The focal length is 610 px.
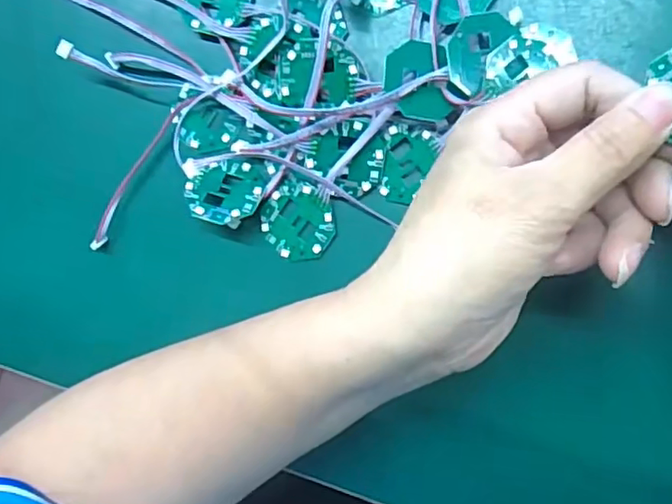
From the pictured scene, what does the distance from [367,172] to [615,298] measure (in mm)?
123

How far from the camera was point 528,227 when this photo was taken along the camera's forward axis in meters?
0.173

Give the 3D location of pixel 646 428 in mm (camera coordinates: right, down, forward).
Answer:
(135, 77, 257)

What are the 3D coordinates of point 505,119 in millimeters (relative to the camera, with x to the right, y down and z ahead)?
(55, -43, 195)

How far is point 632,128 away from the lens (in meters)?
0.178

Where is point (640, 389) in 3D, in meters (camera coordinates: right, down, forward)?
(0.133, 0.060, 0.259)

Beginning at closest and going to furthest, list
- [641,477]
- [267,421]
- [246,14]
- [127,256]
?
[267,421]
[641,477]
[246,14]
[127,256]

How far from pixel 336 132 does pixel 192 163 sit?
0.207 ft

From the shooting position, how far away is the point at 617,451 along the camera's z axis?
0.258 m

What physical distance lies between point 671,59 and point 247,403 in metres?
0.181

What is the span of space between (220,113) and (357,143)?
0.071 meters

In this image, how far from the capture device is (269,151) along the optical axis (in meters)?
0.280

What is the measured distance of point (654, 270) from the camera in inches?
10.13

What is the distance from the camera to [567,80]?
0.193 m

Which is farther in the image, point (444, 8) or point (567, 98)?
point (444, 8)

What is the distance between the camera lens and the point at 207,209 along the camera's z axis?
0.905ft

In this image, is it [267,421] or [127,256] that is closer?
[267,421]

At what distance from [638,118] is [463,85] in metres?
0.083

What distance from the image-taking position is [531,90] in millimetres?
194

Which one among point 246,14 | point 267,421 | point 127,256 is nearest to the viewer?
point 267,421

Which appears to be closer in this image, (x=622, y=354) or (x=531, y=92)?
(x=531, y=92)

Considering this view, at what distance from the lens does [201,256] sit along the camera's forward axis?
0.659 metres

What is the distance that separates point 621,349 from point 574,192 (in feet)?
0.396
